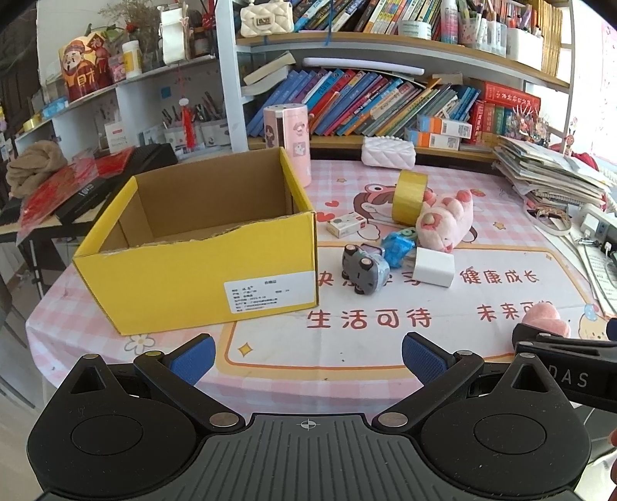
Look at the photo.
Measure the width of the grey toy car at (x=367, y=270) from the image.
~5.7 cm
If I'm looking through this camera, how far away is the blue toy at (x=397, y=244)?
~33.7 cm
